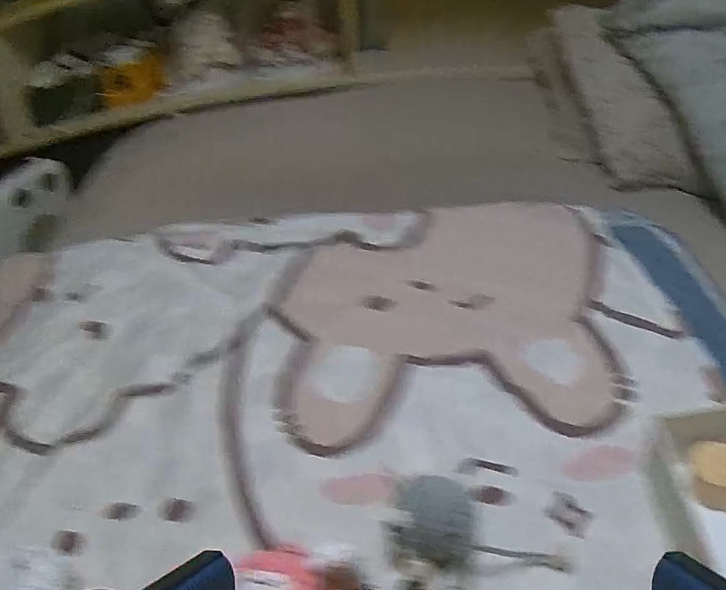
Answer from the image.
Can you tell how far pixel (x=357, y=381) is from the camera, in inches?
19.7 inches.

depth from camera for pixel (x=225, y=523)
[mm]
391 millimetres.

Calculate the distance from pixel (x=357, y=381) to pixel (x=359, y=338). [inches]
2.1 inches.

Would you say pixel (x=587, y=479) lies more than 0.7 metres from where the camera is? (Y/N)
N.

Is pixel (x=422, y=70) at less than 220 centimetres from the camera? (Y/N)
Y.

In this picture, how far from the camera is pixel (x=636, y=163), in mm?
812 millimetres.

